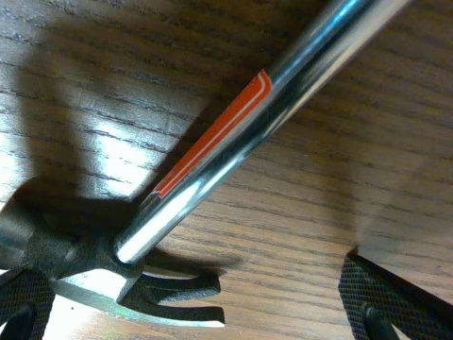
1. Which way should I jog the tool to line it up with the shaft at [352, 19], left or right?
right
